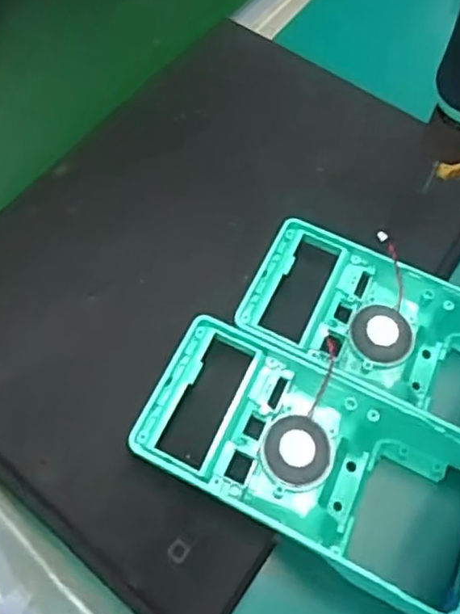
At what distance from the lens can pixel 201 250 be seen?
0.401 meters

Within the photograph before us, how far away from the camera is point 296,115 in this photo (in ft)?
1.480

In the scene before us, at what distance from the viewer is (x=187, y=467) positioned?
1.072 feet

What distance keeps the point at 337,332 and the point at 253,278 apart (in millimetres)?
61

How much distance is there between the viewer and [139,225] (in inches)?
16.03

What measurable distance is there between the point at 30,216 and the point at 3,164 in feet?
0.504

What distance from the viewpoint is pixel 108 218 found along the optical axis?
0.407 meters

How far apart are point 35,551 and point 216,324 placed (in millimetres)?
144

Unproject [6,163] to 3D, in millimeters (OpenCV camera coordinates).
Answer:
(-191, -122, 525)

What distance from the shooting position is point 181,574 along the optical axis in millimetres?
328

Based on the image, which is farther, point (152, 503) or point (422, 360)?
point (422, 360)

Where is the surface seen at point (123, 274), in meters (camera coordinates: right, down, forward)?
(-0.065, -0.022, 0.391)

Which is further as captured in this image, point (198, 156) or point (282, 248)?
point (198, 156)

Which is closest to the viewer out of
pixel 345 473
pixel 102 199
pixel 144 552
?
pixel 144 552

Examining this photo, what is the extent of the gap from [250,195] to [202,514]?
20.1cm

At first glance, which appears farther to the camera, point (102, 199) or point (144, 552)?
point (102, 199)

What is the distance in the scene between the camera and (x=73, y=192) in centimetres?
41.1

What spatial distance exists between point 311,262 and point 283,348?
6.4cm

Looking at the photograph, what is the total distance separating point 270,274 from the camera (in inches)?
14.70

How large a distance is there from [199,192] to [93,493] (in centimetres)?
19.6

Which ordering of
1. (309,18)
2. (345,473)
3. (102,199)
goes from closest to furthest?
(345,473) → (102,199) → (309,18)

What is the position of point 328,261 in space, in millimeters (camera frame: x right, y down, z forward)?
(60, -29, 386)

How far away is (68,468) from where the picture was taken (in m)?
0.343
